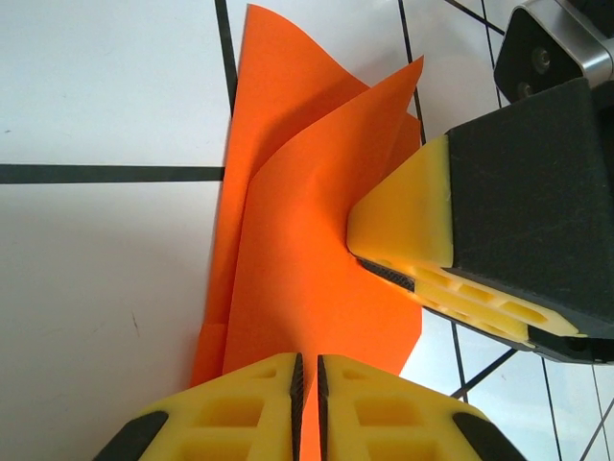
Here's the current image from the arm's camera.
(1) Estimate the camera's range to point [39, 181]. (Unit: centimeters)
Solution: Around 7.7 cm.
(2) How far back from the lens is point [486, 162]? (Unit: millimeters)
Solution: It's roughly 89 mm from the lens.
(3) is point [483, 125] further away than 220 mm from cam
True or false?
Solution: false
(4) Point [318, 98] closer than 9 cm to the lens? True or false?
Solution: false
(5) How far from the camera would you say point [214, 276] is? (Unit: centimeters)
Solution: 9.9 cm.
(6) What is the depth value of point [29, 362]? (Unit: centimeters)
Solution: It's about 7.3 cm away.
